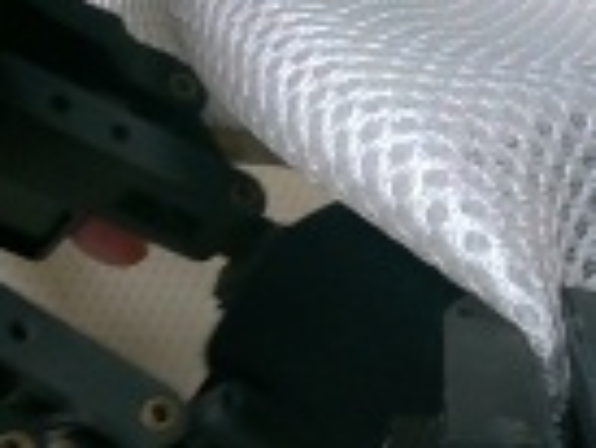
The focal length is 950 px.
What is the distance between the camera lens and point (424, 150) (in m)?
0.102

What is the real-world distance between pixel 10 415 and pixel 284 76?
0.069 metres

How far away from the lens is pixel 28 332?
0.487ft

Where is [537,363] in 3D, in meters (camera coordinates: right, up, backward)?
(0.022, -0.013, -0.086)

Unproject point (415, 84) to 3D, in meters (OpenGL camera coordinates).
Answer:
(0.014, 0.016, -0.111)

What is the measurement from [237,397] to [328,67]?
0.064 meters

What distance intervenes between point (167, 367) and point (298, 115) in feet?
0.433

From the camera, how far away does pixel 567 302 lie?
0.099 m

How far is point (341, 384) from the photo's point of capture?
14.3 centimetres

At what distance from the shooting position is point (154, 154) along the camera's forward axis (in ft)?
0.549

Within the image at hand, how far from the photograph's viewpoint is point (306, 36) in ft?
0.406

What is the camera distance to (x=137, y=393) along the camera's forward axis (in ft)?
0.501

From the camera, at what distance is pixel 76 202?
0.571 ft

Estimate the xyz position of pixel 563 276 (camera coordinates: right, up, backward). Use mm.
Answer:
(31, -6, -108)

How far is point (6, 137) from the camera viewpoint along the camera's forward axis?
0.543 ft
